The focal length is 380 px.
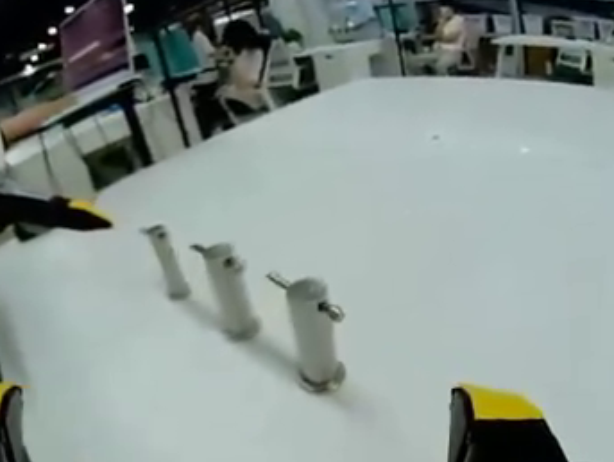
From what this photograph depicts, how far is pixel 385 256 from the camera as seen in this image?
0.972 ft

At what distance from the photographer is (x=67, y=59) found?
82.7 cm

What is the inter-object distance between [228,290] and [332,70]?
3586 millimetres

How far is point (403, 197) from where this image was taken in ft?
1.254

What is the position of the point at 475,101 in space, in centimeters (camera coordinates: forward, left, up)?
(70.8, -36.3, 26.1)

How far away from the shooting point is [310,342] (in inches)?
7.07

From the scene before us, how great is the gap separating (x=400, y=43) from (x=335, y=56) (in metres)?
0.789

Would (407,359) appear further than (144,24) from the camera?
No

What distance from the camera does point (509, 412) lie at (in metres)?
0.086

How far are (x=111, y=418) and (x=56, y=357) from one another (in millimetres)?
94

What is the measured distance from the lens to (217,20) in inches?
200.74

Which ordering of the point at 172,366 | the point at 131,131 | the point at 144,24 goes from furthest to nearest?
1. the point at 144,24
2. the point at 131,131
3. the point at 172,366

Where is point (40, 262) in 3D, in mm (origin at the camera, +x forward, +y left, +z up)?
(393, 333, -42)

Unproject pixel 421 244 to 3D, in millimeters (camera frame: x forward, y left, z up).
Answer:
(302, -95, -11)

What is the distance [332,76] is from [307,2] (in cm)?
280.7

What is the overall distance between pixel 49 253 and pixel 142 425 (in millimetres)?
344

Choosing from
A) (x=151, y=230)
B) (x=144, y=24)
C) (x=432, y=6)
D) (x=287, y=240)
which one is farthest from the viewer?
(x=432, y=6)

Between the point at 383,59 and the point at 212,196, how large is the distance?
389.1 centimetres

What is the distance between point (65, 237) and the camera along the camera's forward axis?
0.449m

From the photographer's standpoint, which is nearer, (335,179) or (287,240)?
(287,240)

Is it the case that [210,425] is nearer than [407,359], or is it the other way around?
[210,425]

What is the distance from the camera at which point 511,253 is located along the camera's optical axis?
26.7cm

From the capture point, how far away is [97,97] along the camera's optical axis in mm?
636
